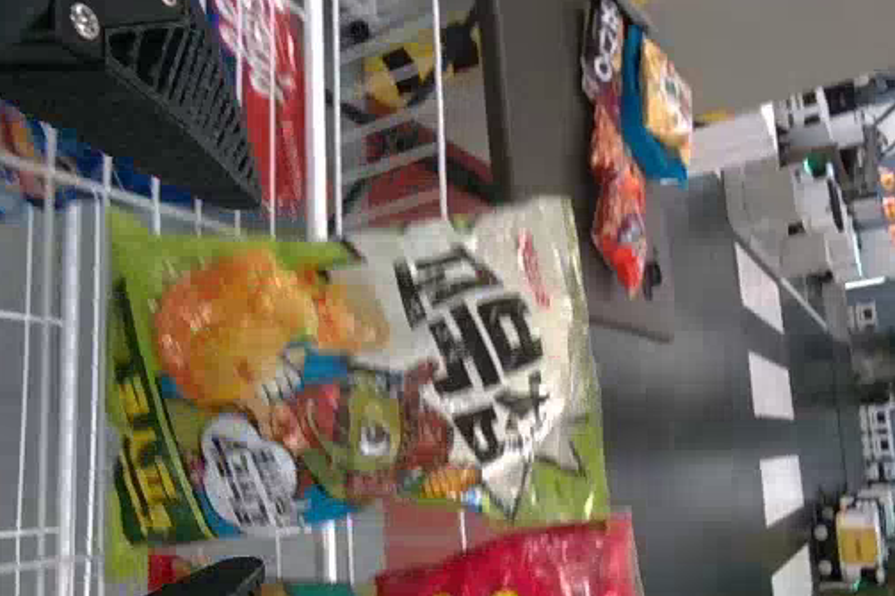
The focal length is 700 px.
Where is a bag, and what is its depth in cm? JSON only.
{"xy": [301, 383], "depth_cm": 29.9}
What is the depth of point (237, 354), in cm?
29.7
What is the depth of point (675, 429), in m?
4.009
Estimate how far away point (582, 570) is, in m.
0.322
